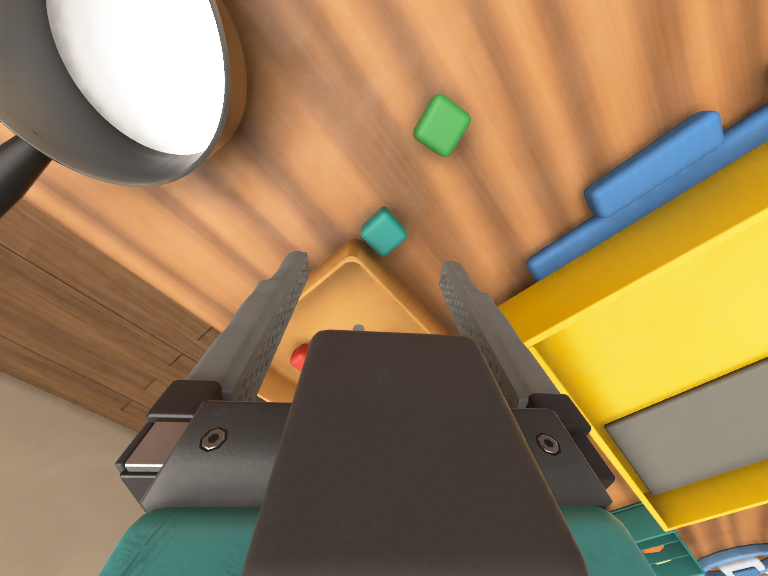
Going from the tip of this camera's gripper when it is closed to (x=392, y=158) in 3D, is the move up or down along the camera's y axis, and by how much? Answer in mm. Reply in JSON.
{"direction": "up", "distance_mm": 89}

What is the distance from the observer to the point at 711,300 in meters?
0.262

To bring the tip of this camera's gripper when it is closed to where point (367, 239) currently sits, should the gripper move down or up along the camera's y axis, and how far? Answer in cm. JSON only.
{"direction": "up", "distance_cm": 2.7}

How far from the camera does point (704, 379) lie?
31.8cm

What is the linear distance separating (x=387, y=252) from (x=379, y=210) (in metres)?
0.034

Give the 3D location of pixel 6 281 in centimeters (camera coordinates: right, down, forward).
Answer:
(-145.7, -2.5, 105.9)

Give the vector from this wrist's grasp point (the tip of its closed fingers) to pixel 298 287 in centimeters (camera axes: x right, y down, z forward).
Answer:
(-3.9, 1.1, -2.6)

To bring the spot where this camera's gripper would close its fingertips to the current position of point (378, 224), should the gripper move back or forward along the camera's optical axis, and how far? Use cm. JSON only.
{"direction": "forward", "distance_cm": 4.6}

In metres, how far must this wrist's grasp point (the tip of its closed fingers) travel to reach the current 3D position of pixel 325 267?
0.072

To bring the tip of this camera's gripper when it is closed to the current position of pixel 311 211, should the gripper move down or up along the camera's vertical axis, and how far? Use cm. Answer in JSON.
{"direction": "up", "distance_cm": 5.3}

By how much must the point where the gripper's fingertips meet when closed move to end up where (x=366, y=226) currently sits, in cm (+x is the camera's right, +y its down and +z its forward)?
(-0.9, -3.7, 4.9)

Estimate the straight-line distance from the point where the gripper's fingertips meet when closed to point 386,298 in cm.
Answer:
10.4

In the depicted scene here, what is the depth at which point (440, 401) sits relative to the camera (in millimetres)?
38

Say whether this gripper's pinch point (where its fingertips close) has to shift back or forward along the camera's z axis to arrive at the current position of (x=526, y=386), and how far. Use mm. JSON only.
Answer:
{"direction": "back", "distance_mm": 84}

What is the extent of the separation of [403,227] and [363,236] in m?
0.034

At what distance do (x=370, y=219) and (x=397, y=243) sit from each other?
0.096ft

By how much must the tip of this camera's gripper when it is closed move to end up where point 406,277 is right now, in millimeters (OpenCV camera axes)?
(27, 2, 97)

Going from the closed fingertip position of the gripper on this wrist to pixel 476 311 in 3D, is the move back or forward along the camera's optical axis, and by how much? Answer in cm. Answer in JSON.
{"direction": "back", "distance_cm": 4.8}

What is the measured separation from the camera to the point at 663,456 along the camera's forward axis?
0.384 metres

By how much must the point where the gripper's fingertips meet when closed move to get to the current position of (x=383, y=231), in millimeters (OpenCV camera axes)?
(5, -33, 49)
